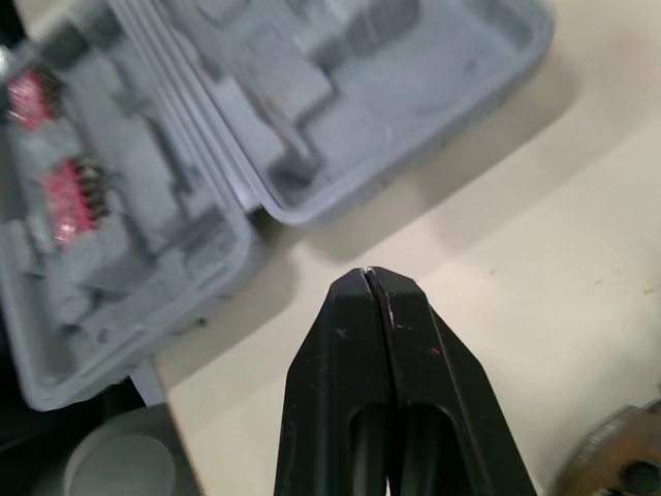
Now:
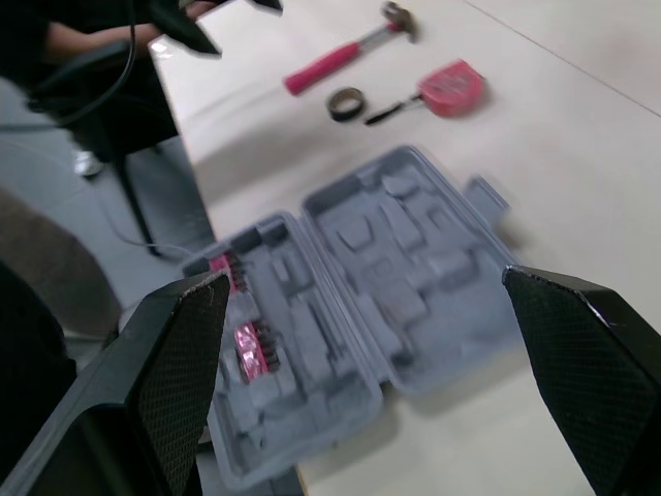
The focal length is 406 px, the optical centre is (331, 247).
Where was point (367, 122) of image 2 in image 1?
out of view
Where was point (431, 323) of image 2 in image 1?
[340, 110]
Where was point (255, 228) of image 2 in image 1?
[68, 20]
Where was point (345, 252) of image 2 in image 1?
[206, 30]
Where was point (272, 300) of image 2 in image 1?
[103, 126]
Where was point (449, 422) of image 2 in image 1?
[373, 261]
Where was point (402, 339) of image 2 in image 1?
[288, 141]
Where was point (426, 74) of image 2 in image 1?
out of view
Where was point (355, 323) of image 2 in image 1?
[212, 129]
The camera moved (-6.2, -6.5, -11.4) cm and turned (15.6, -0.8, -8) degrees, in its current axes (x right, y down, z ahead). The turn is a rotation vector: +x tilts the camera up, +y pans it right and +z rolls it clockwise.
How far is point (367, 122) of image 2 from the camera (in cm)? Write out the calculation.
Match in image 1: out of view, so can't triangulate
Depth by eye ≈ 43.0 cm
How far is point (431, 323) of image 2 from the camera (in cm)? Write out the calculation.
Match in image 1: (340, 110)
Lens distortion: small
Corrected for the turn = (340, 110) rotated by (-15.6, 0.8, 8) degrees = (356, 228)
Parallax in y = 228 − 323 = -95 px
Pixels from centre = 228 − 247 = -19 px
Depth = (focal length × move down − pixels from centre × move ahead) / parallax = (406 × (-6.5) − (-19) × (-11.4)) / (-95) = (-2639 − 216.6) / (-95) = -2855.6 / (-95) = 30.1 cm
